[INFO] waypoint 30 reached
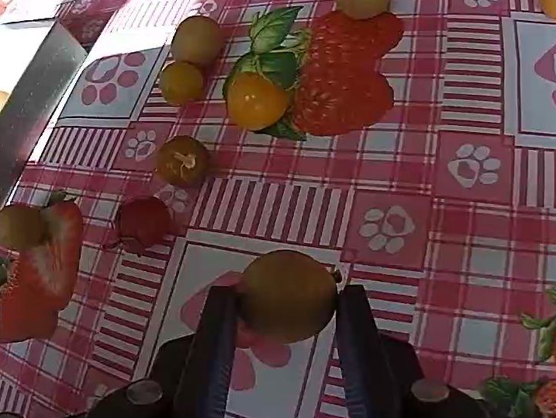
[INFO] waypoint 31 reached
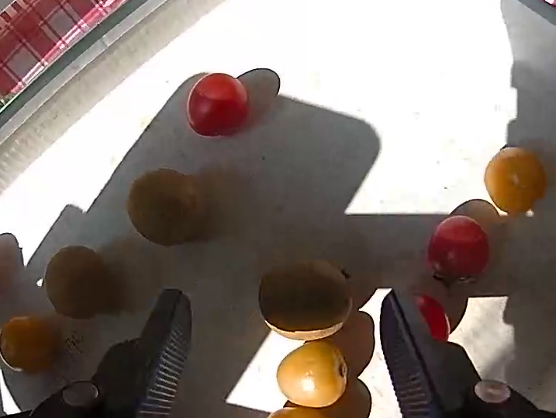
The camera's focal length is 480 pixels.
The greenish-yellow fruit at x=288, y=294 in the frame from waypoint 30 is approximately 2.5 cm in width.
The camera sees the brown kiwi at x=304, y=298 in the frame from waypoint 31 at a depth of 12.9 cm.
